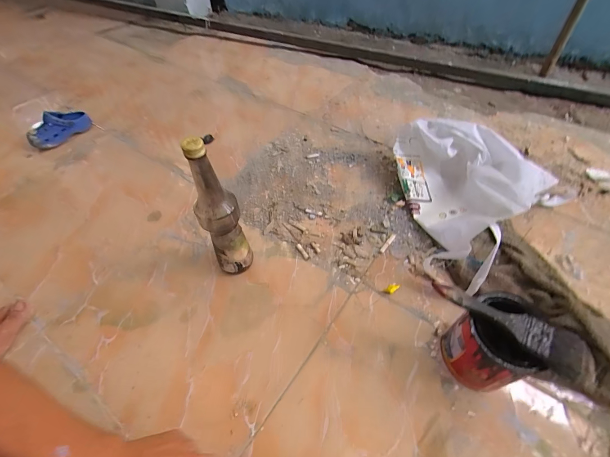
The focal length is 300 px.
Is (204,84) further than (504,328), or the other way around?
(204,84)

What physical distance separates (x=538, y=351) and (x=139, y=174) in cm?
87.7

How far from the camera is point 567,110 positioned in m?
0.933

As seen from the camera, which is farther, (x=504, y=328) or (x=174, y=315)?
(x=174, y=315)

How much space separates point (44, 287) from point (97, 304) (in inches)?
4.94

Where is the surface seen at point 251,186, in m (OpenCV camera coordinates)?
(-0.132, -0.103, 0.740)

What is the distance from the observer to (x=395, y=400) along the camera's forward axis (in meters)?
0.452

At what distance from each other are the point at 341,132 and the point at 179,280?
1.922 ft

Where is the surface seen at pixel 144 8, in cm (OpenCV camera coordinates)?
(-83.1, -114.1, 156.2)

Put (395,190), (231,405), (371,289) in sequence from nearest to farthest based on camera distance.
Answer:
(231,405) < (371,289) < (395,190)

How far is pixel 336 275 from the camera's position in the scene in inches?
23.02

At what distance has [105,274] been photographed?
23.61 inches

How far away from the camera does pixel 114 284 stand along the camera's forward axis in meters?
0.584

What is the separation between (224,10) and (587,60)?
5.585ft

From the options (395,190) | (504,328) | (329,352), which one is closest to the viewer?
(504,328)

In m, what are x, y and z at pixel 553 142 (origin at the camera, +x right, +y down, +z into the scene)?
(0.670, -0.232, 0.812)

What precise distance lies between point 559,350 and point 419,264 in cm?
25.2

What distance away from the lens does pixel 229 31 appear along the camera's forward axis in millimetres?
1304

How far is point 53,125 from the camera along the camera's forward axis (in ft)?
2.807

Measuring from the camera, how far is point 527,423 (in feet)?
1.403

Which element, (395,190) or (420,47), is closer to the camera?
(395,190)

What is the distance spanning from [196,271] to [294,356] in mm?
257

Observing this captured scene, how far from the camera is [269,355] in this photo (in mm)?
496
